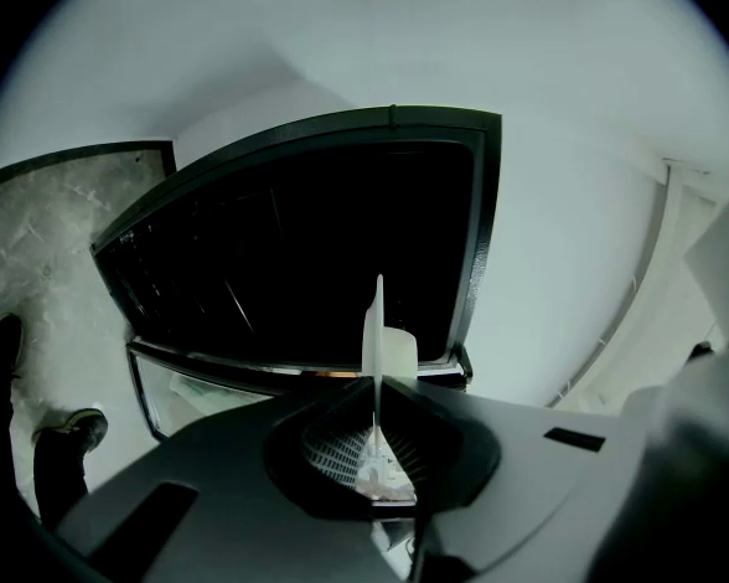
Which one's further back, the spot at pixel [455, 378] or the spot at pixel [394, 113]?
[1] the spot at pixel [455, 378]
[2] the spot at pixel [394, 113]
[1]
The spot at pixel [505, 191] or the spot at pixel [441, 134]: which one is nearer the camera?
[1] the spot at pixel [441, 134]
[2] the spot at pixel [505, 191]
[1]
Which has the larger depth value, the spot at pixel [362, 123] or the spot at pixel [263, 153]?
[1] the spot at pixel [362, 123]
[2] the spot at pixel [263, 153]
[2]
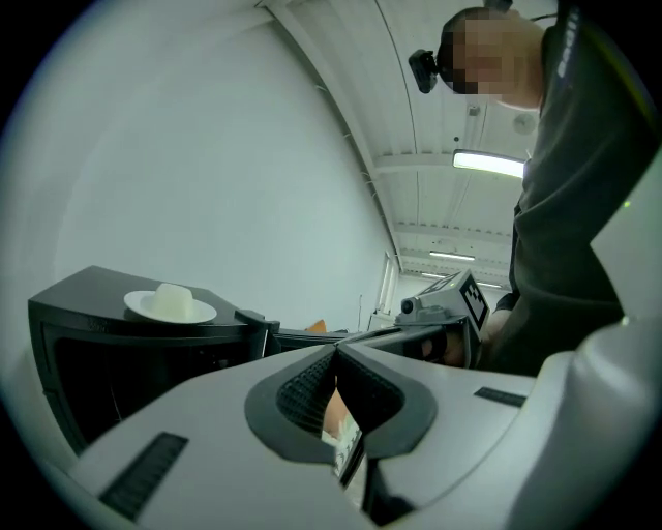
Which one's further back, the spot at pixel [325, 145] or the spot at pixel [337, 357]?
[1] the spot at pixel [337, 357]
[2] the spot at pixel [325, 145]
[2]
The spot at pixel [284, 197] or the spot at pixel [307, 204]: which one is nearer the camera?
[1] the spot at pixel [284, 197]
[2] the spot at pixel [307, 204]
[1]
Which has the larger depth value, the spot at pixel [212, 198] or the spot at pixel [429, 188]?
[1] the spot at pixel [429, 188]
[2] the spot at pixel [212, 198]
[1]
